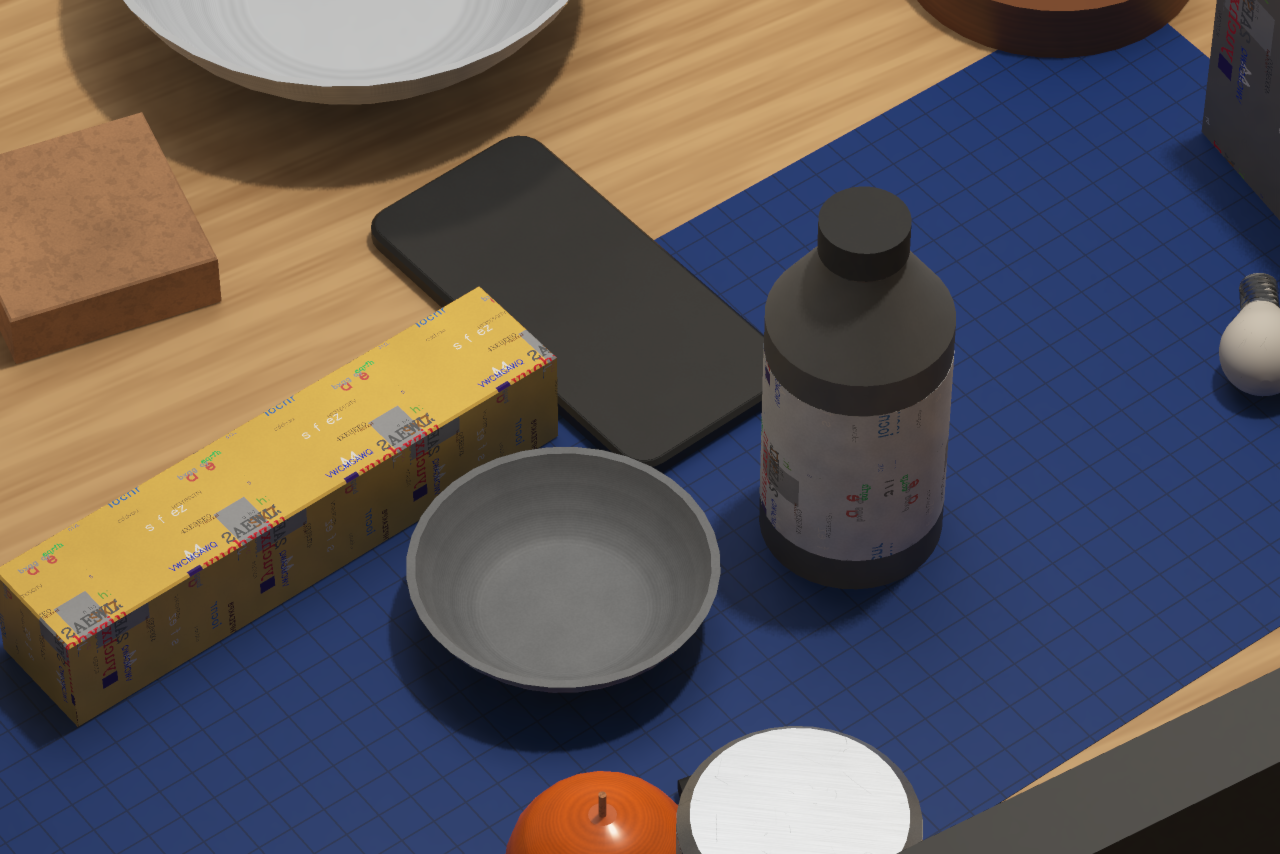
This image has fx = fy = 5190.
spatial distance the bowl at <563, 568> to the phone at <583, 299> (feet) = 0.4
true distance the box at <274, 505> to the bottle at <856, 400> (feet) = 0.7
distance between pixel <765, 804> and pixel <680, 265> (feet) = 1.1
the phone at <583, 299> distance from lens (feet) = 6.0
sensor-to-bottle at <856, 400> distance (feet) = 5.5
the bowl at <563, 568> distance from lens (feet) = 5.8
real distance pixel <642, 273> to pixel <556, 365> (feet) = 0.3
